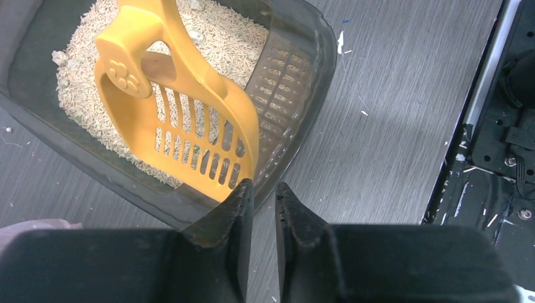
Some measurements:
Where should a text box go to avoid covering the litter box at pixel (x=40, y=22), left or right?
Right.

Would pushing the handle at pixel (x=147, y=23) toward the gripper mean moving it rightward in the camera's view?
Yes.

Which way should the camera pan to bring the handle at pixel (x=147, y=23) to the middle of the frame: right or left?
Left.

